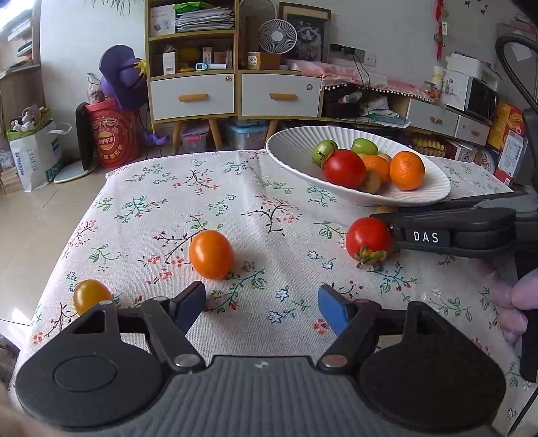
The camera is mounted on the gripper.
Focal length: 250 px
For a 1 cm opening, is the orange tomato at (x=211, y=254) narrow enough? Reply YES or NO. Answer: NO.
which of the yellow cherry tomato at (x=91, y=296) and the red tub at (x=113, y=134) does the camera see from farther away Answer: The red tub is more distant.
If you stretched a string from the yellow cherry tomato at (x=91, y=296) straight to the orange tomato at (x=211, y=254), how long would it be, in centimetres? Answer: Looks like 8.0 cm.
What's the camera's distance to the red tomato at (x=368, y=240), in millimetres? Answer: Its depth is about 162 mm.
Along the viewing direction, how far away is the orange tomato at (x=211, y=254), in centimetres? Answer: It's about 15.2 cm away.
